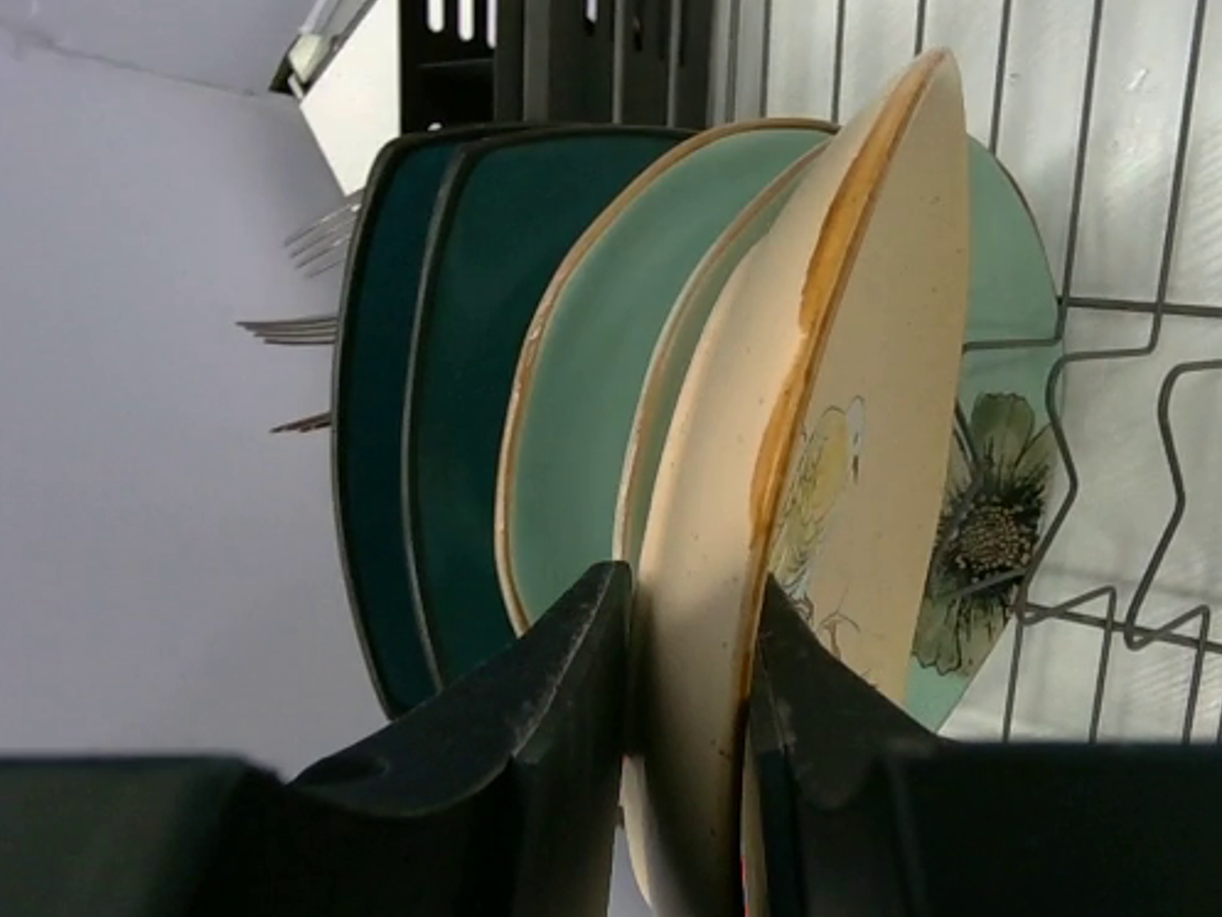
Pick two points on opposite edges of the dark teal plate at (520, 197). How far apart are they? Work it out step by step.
Actual span ≈ 13.0 cm
Opposite edges: (415, 594), (577, 129)
Span in the image = √((577 - 415)² + (594 - 129)²) = 492 px
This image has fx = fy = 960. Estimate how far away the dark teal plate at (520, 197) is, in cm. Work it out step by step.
Depth = focal length · actual span / span in the image = 960 · 13.0 / 492 = 25.4 cm
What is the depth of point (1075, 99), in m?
0.328
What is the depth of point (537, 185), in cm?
24.5
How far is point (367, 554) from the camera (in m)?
0.262
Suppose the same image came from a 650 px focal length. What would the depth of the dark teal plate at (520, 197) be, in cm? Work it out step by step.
Depth = focal length · actual span / span in the image = 650 · 13.0 / 492 = 17.2 cm
